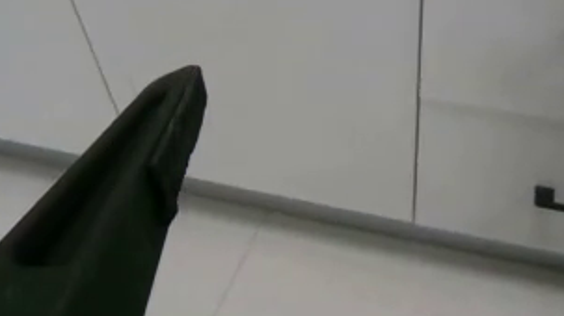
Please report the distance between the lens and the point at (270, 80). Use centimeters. about 66.5 cm
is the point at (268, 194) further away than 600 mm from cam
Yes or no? yes
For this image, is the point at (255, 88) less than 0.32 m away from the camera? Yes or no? no
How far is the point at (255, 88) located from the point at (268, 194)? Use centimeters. about 17.5 cm
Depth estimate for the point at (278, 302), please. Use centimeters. about 81.5 cm
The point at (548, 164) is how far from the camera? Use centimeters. about 60.5 cm
